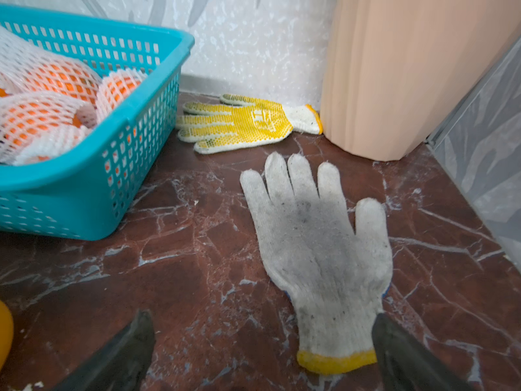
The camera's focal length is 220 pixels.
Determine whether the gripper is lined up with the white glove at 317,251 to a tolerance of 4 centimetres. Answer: no
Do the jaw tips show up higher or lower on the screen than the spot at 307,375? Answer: higher
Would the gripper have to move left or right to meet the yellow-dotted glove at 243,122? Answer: left
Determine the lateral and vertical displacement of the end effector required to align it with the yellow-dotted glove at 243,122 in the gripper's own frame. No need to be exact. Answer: left: 0.03 metres and up: 0.03 metres
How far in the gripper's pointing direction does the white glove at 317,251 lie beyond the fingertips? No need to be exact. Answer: about 0.10 metres
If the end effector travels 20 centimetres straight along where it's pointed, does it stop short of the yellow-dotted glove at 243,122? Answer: yes
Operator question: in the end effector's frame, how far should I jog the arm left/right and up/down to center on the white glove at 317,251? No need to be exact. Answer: right: 0.05 metres and down: 0.05 metres
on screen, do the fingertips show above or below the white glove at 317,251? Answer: below
